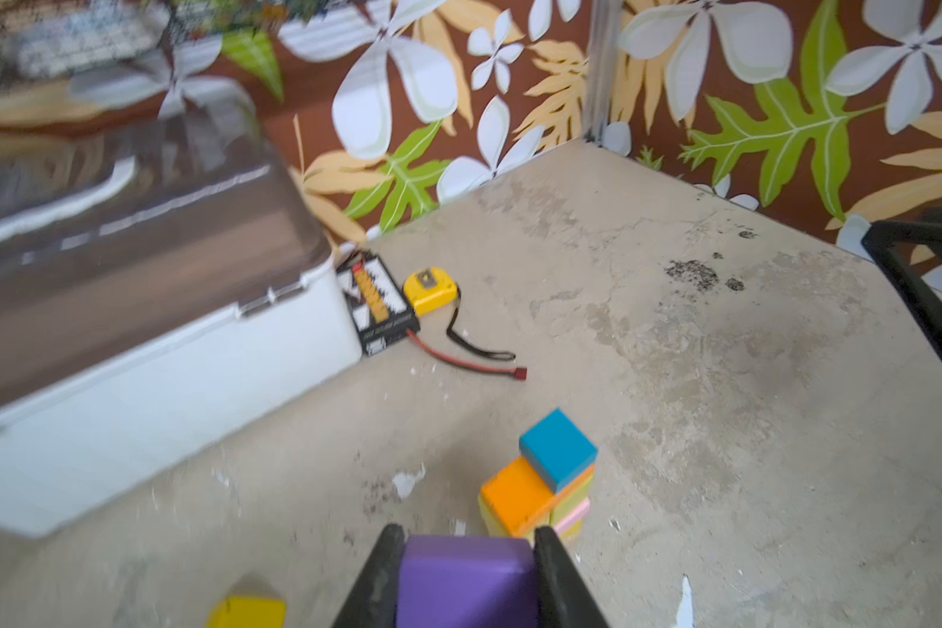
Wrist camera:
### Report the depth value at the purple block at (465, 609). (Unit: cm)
8.3 cm

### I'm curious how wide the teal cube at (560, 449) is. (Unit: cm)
3.1 cm

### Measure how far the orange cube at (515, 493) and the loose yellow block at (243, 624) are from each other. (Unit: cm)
21.7 cm

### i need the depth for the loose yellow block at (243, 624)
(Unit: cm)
27.1 cm

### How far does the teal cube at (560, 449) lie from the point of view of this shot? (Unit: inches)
8.1 in

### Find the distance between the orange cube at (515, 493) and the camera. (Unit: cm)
20.8 cm

